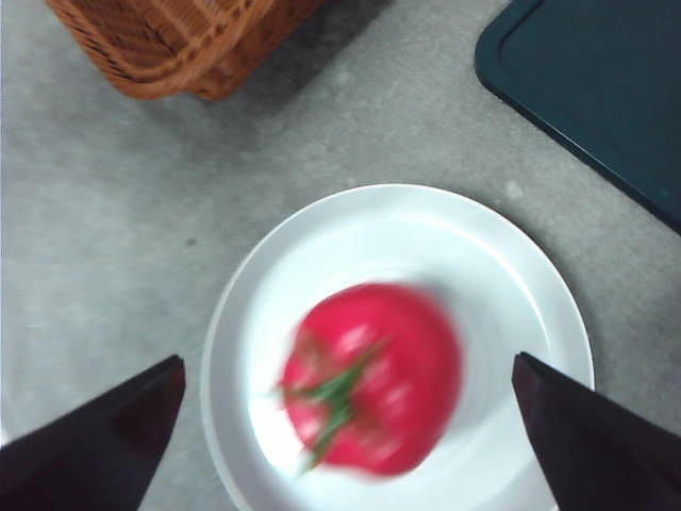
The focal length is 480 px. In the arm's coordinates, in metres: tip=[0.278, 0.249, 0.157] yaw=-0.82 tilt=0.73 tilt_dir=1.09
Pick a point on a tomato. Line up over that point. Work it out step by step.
Tomato: pixel (372, 377)
Spot straight below the gripper: (394, 382)
Offset right in the image ≈ -0.008 m
Offset up in the image ≈ 0.002 m
Image right, in the arm's axes = (cos(yaw), sin(yaw)) = (cos(-0.82), sin(-0.82)) = (0.682, -0.731)
Image up, in the arm's axes = (-sin(yaw), cos(yaw)) = (0.731, 0.682)
Move = offset right · image right + offset up · image up = -0.008 · (0.682, -0.731) + 0.002 · (0.731, 0.682) = (-0.004, 0.007) m
Target = tip + move = (0.278, 0.249) + (-0.004, 0.007) = (0.274, 0.256) m
Distance to move = √((-0.004)² + 0.007²) = 0.008 m
Lined up to begin with (within 0.02 m)? 0.008 < 0.02, so yes
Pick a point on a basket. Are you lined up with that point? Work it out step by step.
Basket: pixel (156, 48)
Spot straight below the gripper: (394, 382)
Offset right in the image ≈ -0.158 m
Offset up in the image ≈ 0.210 m
Image right, in the arm's axes = (cos(yaw), sin(yaw)) = (cos(-0.82), sin(-0.82)) = (0.682, -0.731)
Image up, in the arm's axes = (-sin(yaw), cos(yaw)) = (0.731, 0.682)
Move = offset right · image right + offset up · image up = -0.158 · (0.682, -0.731) + 0.210 · (0.731, 0.682) = (0.046, 0.259) m
Target = tip + move = (0.278, 0.249) + (0.046, 0.259) = (0.324, 0.508) m
Distance to move = √(0.046² + 0.259²) = 0.263 m
Lined up (within 0.02 m)? 0.263 ≥ 0.02, so no
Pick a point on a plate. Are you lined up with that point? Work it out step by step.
Plate: pixel (433, 240)
Spot straight below the gripper: (394, 382)
Offset right in the image ≈ 0.011 m
Offset up in the image ≈ 0.076 m
Image right, in the arm's axes = (cos(yaw), sin(yaw)) = (cos(-0.82), sin(-0.82)) = (0.682, -0.731)
Image up, in the arm's axes = (-sin(yaw), cos(yaw)) = (0.731, 0.682)
Move = offset right · image right + offset up · image up = 0.011 · (0.682, -0.731) + 0.076 · (0.731, 0.682) = (0.063, 0.044) m
Target = tip + move = (0.278, 0.249) + (0.063, 0.044) = (0.341, 0.293) m
Distance to move = √(0.063² + 0.044²) = 0.077 m
Lined up (within 0.02 m)? 0.077 ≥ 0.02, so no
